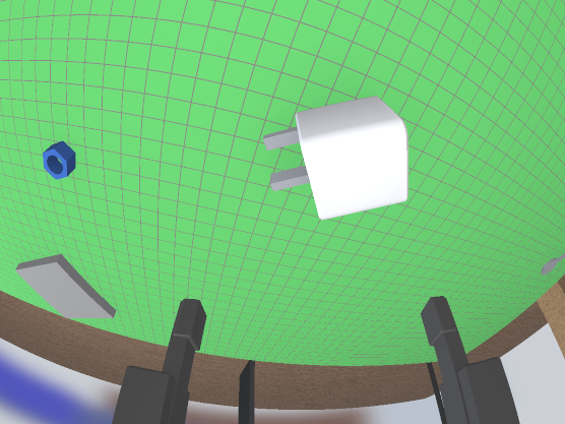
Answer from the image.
> Would you say the nut at pixel (55, 164) sits under 5 centimeters away from the camera?
[A] Yes [B] No
B
> Give me the direct distance from the tile at pixel (64, 288) to the charger at pixel (348, 156).
[A] 27 centimeters [B] 19 centimeters
A
> Distance of pixel (236, 119) relative to the key at pixel (552, 263)?
[A] 36 centimeters [B] 55 centimeters [C] 24 centimeters
A
> Depth of the charger at pixel (348, 156) from the viewer?
[A] 10 centimeters [B] 15 centimeters [C] 36 centimeters [D] 23 centimeters
A
> Which object has the greater depth, pixel (148, 318) or the tile at pixel (64, 288)?
[A] the tile at pixel (64, 288) [B] pixel (148, 318)
B
> Can you tell how far the key at pixel (552, 263) is from the camera?
[A] 12 centimeters [B] 75 centimeters [C] 40 centimeters [D] 22 centimeters
D
